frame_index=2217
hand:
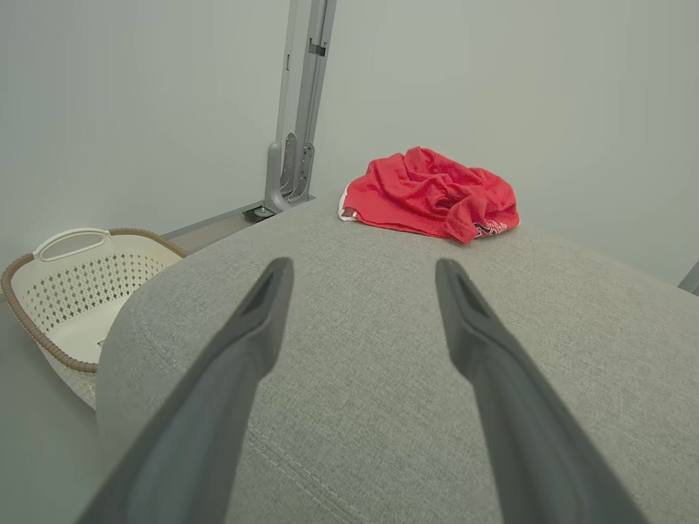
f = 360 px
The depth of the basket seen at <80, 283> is 61.5 cm.
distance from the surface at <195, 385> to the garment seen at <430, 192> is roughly 41.5 cm
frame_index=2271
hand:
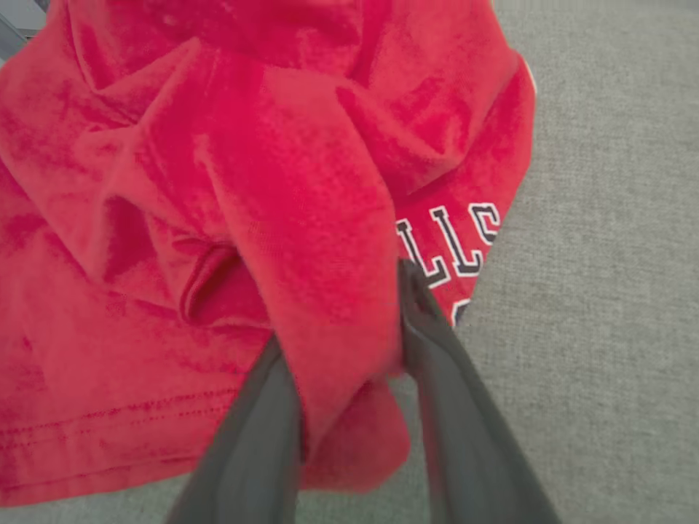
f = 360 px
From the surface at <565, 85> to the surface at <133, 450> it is 20.6 cm.
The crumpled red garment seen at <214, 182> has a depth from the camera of 8.7 cm.
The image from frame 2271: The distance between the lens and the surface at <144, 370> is 11.9 cm.
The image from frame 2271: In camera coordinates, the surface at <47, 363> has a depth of 12.5 cm.
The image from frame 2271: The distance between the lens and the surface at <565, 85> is 13.8 cm.
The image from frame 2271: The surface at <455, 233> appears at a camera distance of 10.6 cm.
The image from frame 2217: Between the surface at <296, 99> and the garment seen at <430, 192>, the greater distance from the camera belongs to the surface at <296, 99>.
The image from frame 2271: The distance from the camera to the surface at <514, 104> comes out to 11.7 cm.
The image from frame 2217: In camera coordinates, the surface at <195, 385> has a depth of 6.7 cm.
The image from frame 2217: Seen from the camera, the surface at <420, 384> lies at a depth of 25.1 cm.
